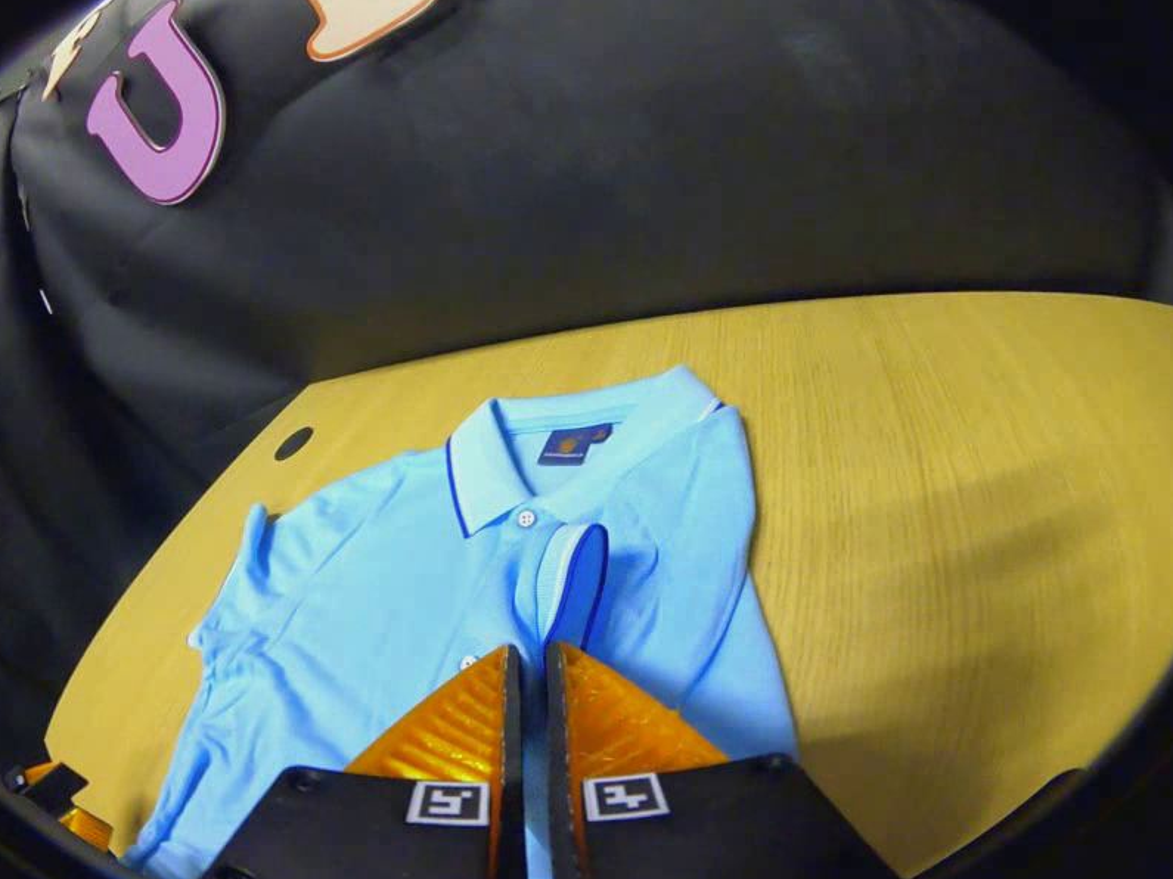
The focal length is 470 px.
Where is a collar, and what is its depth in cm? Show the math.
Location: (667, 400)
Opposite edges: (447, 475), (668, 435)
Size in pixels = sqrt((668 - 447)^2 + (475 - 435)^2) = 225 px
Physical size: about 13.3 cm
Distance = focal length * physical size / size in pixels = 470 * 13.3 / 225 = 27.8 cm
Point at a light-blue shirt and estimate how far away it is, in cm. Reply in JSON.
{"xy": [410, 570], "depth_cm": 24.6}
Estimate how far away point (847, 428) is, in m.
0.21
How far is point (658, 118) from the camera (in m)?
0.22
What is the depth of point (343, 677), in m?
0.20
